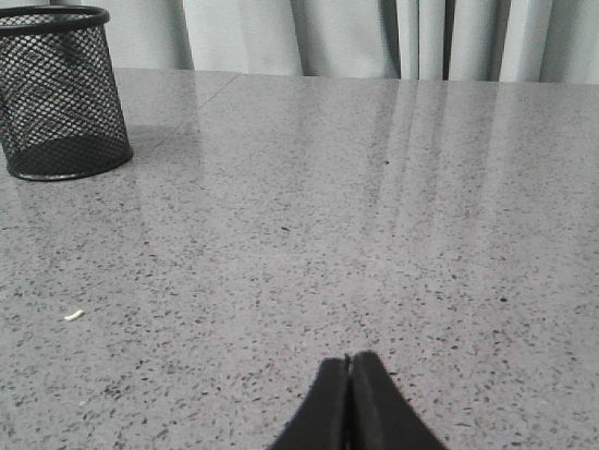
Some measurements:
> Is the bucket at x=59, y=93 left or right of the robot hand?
left
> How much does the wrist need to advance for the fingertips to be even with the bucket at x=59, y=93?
about 25.5 centimeters
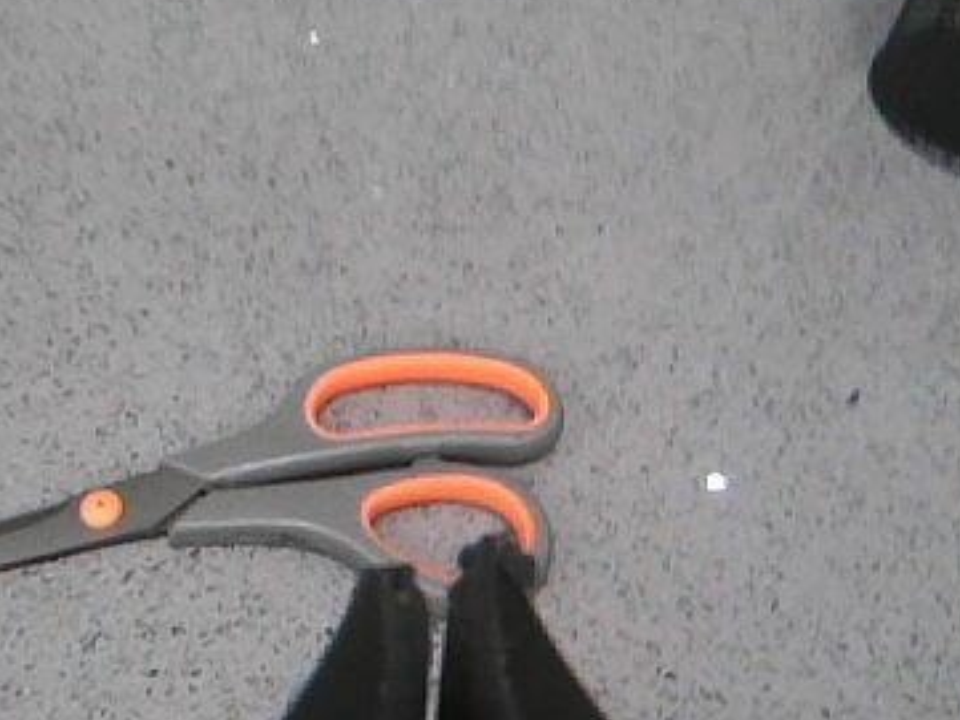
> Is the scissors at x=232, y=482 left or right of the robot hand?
left
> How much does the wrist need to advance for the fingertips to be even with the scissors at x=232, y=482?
about 19.5 centimeters
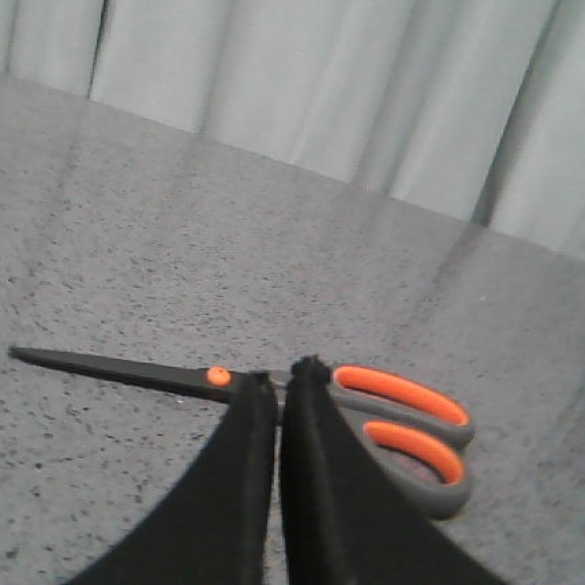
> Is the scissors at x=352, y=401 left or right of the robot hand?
right
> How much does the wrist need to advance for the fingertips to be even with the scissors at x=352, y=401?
about 15.1 centimeters
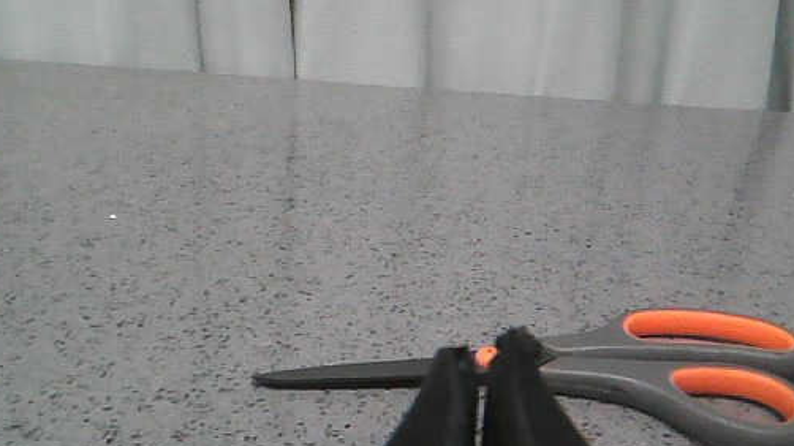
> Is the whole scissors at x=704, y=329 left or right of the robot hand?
right
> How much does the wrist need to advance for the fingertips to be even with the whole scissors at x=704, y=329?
about 17.3 centimeters
